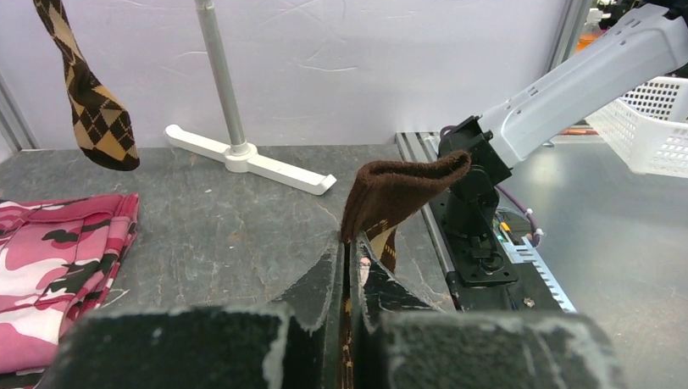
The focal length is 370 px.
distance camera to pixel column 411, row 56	67.0 centimetres.
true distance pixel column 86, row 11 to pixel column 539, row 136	70.4 centimetres.
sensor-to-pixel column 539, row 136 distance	38.7 centimetres.
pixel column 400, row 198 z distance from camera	13.6 centimetres.
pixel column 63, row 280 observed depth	37.5 centimetres.
